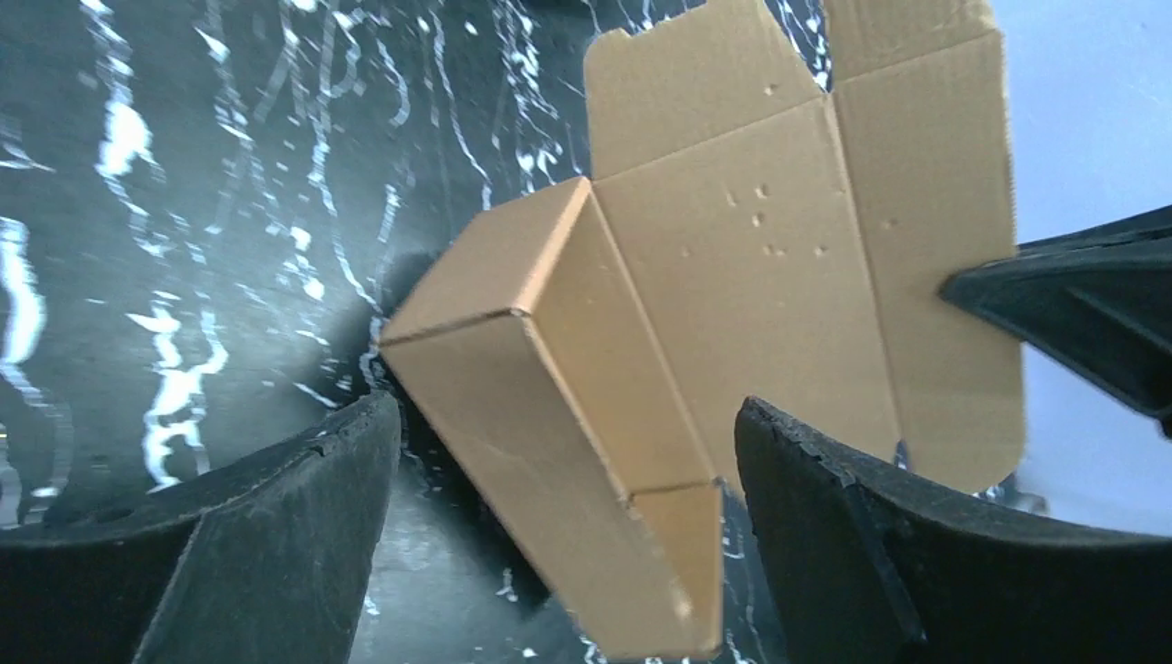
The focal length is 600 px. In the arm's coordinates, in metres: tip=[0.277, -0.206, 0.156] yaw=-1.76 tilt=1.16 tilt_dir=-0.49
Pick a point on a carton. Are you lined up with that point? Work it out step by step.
Carton: pixel (669, 289)
Spot straight below the gripper: (484, 417)
Gap right in the picture ≈ 0.087 m
Gap up in the picture ≈ 0.057 m
Picture right, in the arm's axes = (cos(yaw), sin(yaw)) = (cos(-1.76), sin(-1.76)) = (-0.188, -0.982)
Picture up, in the arm's axes = (-sin(yaw), cos(yaw)) = (0.982, -0.188)
Move = gap right × picture right + gap up × picture up = 0.087 × (-0.188, -0.982) + 0.057 × (0.982, -0.188) = (0.040, -0.096) m
Target = tip + move = (0.277, -0.206) + (0.040, -0.096) = (0.317, -0.302) m
Length of the move = √(0.040² + (-0.096)²) = 0.104 m
Lined up (within 0.02 m)? 0.104 ≥ 0.02, so no
